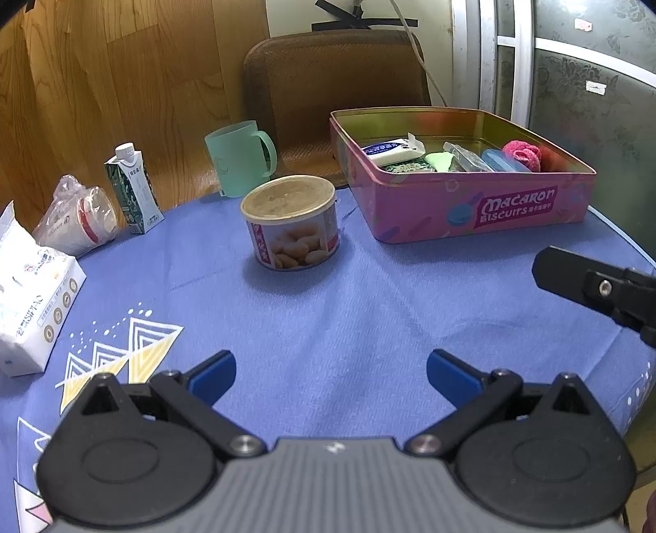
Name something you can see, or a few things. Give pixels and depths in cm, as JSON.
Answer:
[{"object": "pink fluffy scrunchie", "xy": [522, 153], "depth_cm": 33.9}, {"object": "round snack can", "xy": [293, 220], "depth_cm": 22.4}, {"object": "brown chair", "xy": [336, 94], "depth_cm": 44.3}, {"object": "green mug", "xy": [239, 164], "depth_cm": 37.6}, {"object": "white tissue pack", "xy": [392, 152], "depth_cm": 35.4}, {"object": "green cloth", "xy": [439, 160], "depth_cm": 34.6}]

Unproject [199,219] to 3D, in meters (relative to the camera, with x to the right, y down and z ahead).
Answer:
(-0.175, -0.076, 0.355)

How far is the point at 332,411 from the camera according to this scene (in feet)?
0.528

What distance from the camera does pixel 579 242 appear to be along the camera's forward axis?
0.257 meters

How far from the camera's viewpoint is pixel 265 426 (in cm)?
15.5

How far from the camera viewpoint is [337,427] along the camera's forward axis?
0.153 meters

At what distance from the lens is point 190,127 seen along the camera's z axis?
40.3 centimetres

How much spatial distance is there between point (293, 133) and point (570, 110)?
0.486 meters

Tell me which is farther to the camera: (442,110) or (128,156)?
(442,110)

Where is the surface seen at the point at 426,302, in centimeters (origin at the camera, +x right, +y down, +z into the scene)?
(6.6, 1.7, 21.6)

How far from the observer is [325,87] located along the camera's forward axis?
1.405 feet

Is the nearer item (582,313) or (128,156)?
(582,313)

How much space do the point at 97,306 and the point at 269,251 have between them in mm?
200

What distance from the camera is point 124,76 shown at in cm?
29.5

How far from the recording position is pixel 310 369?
0.597 ft

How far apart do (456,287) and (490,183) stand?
102 mm

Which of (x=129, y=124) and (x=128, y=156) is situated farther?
(x=129, y=124)

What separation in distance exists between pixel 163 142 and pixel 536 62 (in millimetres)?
662
